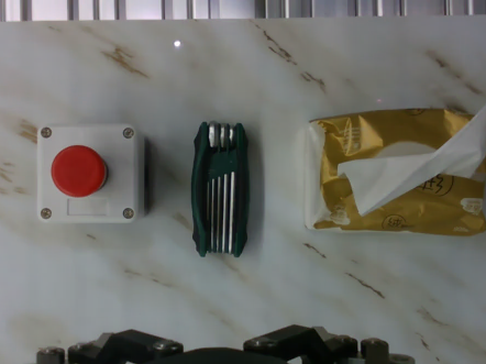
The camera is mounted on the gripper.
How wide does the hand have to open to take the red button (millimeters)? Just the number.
34

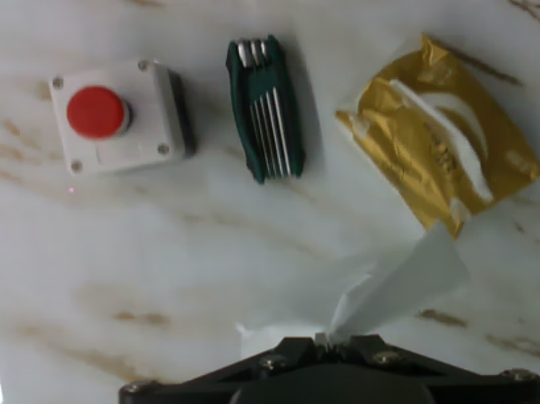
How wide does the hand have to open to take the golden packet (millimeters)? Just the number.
119

